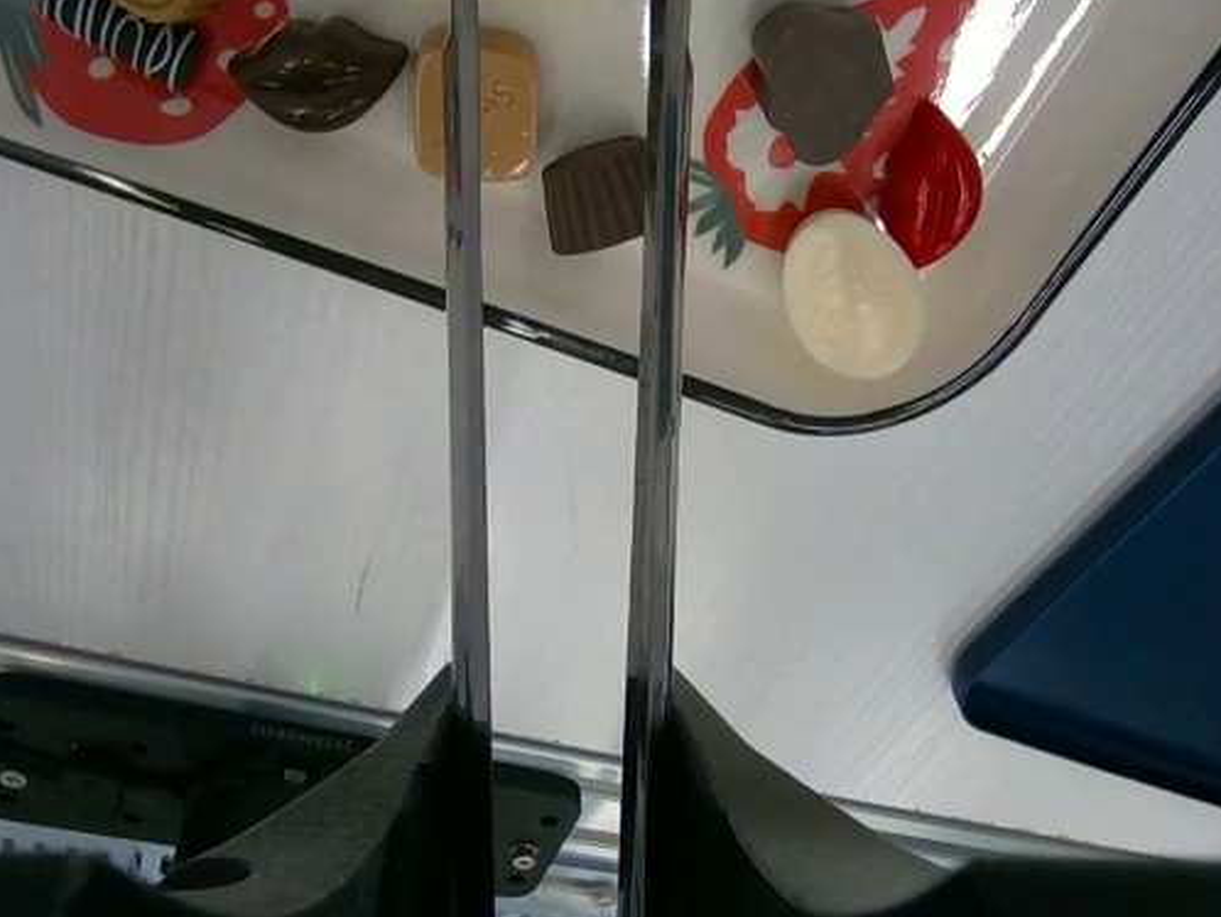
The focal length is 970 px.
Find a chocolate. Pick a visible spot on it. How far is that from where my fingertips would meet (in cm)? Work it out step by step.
Where the fingertips would meet: at (559, 687), depth ≈ 14.9 cm
Chocolate: at (315, 74), depth ≈ 17.7 cm
Ahead = object depth − fingertip depth = 17.7 − 14.9 = 2.8 cm
Right of the fingertips ≈ -4.6 cm
Down from the fingertips ≈ -11.0 cm
Straight-line distance = √(ahead² + right² + down²) = √(2.8² + (-4.6)² + (-11.0)²) = 12.2 cm
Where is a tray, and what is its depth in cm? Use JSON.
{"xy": [1072, 79], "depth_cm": 19.1}
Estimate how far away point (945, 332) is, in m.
0.22
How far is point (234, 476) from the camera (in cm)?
25.2
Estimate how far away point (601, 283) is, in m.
0.21
